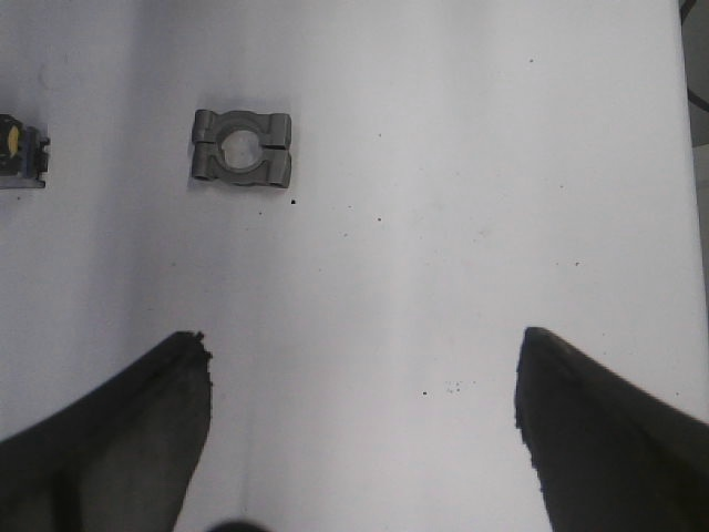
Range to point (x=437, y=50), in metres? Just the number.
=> 0.311
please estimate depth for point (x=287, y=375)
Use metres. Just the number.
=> 0.282
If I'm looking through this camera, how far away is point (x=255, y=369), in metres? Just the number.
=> 0.283
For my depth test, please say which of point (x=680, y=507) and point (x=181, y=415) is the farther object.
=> point (x=181, y=415)
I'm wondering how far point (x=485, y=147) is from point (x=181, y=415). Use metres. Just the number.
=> 0.239
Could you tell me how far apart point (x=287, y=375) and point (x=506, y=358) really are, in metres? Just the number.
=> 0.112
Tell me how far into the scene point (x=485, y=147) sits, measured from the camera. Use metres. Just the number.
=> 0.298
